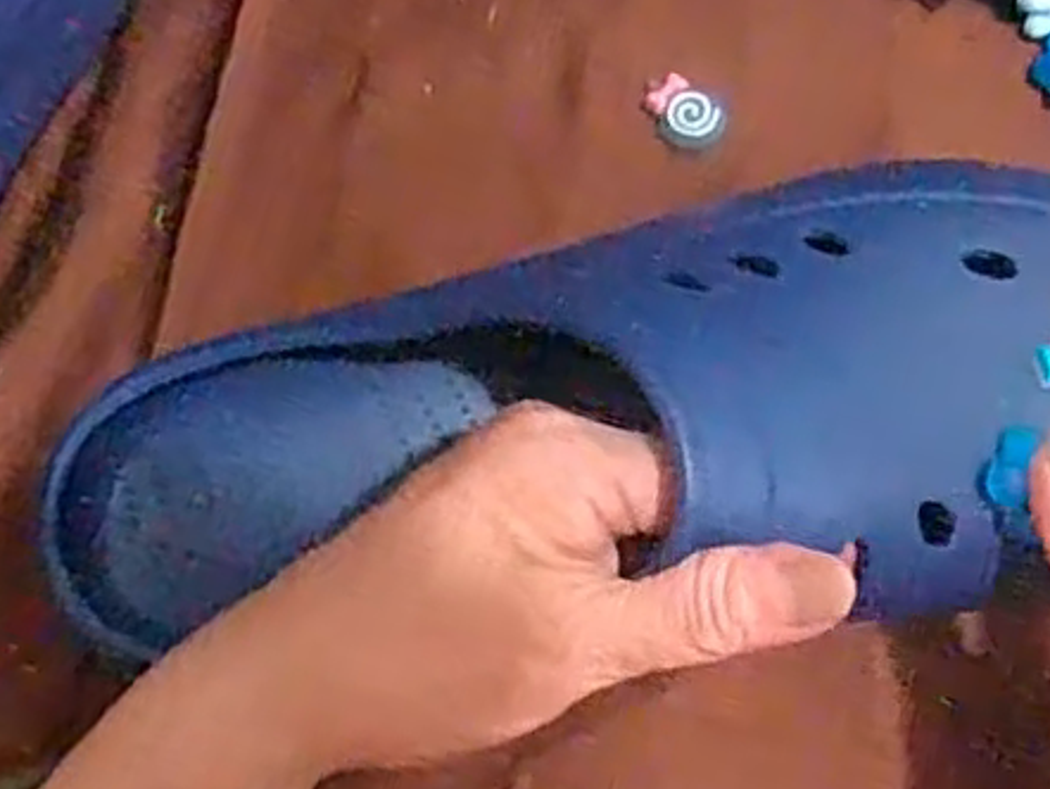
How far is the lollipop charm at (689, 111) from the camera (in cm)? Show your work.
Endpoints: (645, 90), (720, 137)
Physical span ≈ 2.6 cm
Span in pixels = √((720 - 645)² + (137 - 90)²) = 89 px
Focal length ≈ 1320 px
Depth = focal length × physical span / span in pixels = 1320 × 2.6 / 89 = 38.6 cm
